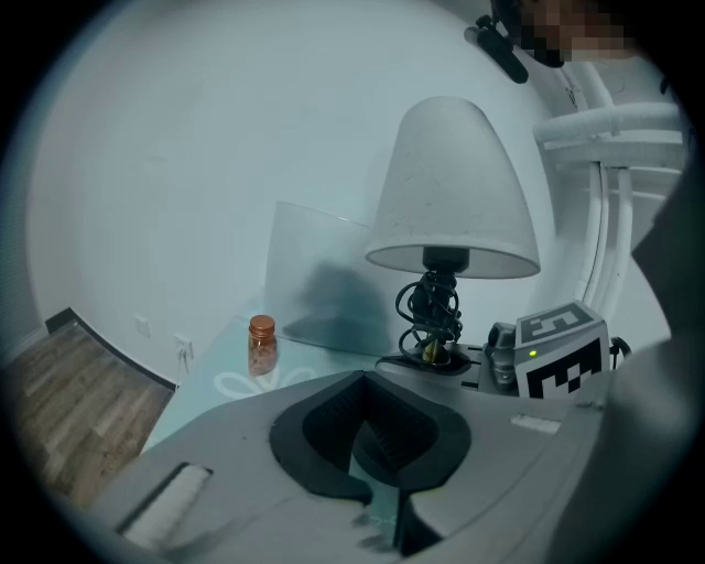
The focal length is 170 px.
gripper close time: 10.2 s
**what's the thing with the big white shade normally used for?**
It's a lamp, used to light up a room or work area.

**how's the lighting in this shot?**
Dim, with a cool bluish tint

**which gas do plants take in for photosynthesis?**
Carbon dioxide

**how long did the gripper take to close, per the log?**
The gripper took 10.2 s to close.

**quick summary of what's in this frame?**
A wide-angle wrist-camera view shows a gripper in front of a pale table holding a lamp, a small jar with a copper-coloured lid and a clear panel, with a black-and-white patterned block nearby.

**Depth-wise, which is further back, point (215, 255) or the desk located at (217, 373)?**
Point (215, 255), by depth.

